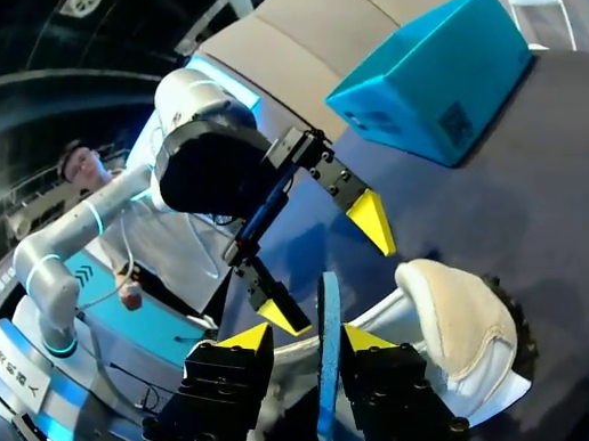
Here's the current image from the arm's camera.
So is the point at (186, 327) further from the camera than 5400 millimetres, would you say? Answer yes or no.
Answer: no
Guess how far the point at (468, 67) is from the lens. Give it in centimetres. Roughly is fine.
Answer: Roughly 19 centimetres.
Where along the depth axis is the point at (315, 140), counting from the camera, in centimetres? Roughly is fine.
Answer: Looks like 16 centimetres.
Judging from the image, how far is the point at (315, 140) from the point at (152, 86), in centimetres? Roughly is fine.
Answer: 567 centimetres or so.
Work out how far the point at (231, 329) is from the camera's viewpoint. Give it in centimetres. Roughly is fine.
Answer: 55 centimetres or so.
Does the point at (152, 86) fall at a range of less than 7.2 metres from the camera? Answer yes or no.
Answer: yes
